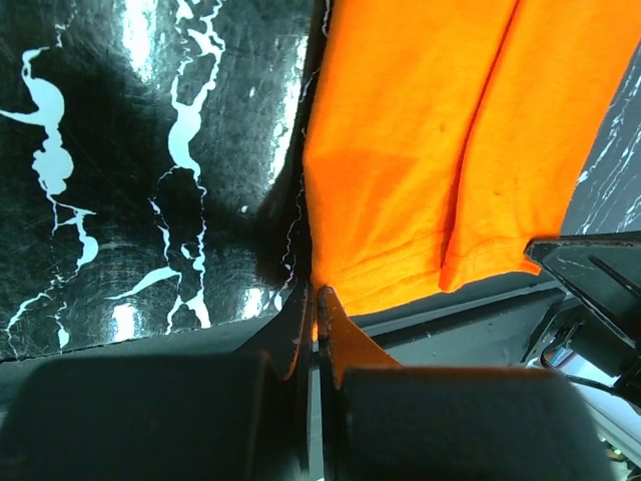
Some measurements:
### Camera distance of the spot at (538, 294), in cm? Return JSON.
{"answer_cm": 36.8}

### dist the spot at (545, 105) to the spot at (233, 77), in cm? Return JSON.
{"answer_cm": 16.7}

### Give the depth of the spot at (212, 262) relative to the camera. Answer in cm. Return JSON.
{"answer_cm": 14.1}

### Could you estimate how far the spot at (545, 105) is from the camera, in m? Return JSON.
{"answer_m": 0.199}

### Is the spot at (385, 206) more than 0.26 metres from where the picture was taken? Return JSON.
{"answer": false}

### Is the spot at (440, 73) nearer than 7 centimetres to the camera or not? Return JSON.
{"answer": false}

